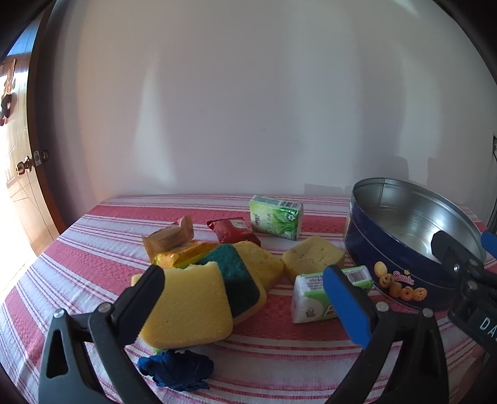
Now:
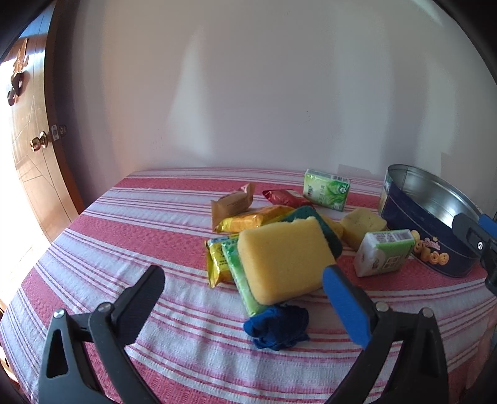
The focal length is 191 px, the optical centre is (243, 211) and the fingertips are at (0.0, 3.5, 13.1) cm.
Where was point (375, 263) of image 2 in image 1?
[308, 312]
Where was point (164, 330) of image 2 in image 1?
[96, 354]
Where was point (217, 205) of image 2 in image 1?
[149, 241]
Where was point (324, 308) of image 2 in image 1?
[243, 356]
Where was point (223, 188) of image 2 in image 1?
[176, 218]
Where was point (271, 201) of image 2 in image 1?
[215, 232]
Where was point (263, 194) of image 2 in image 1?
[208, 225]
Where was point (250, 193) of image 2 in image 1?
[187, 226]
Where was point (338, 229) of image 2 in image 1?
[276, 265]
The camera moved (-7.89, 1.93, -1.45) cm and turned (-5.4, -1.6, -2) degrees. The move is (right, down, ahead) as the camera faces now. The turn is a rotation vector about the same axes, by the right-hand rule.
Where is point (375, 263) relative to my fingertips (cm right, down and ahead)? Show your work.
In image 1: (308, 312)
Lens distortion: too large to triangulate
Depth ≈ 15.5 cm
Right of the camera ≈ 13.3 cm
Down from the camera ≈ 5.3 cm
Offset = (right, down, depth) - fingertips = (13.3, 5.3, 15.5) - (0.0, 3.5, 13.1) = (13.3, 1.8, 2.4) cm
Would the fingertips close on that exact spot? no
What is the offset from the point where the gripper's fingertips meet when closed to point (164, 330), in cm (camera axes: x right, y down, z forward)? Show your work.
In image 1: (96, 354)
Lens distortion: too large to triangulate
Depth ≈ 13.9 cm
Right of the camera ≈ -7.3 cm
Down from the camera ≈ 10.9 cm
Offset = (right, down, depth) - fingertips = (-7.3, 10.9, 13.9) - (0.0, 3.5, 13.1) = (-7.3, 7.4, 0.8) cm
Would the fingertips close on that exact spot? no
